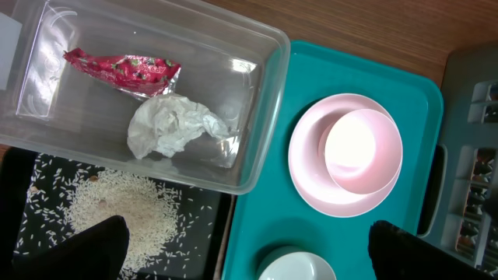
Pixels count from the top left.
From the fingertips, the distance to the red snack wrapper at (141, 75) comes to 0.295 meters.
